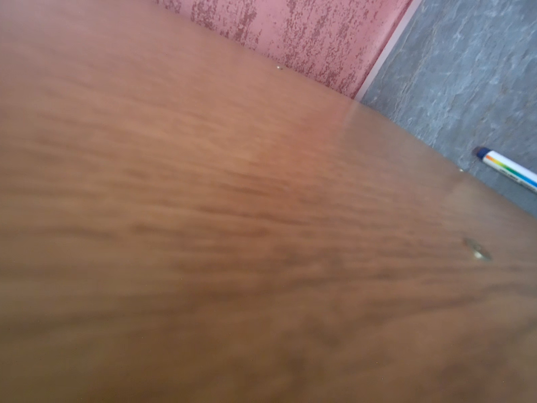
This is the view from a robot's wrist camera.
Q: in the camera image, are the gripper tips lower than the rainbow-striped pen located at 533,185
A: Yes.
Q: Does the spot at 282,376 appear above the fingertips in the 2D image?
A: No.
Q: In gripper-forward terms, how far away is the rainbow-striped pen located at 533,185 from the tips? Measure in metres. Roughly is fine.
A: Counting only the direction the gripper points, the rainbow-striped pen located at 533,185 is ahead of the jaw tips by 0.09 metres.
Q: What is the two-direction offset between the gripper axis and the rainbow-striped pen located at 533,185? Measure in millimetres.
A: In the gripper's frame, pointing the fingers straight at the rainbow-striped pen located at 533,185 calls for a shift of 188 millimetres to the right and 21 millimetres up.
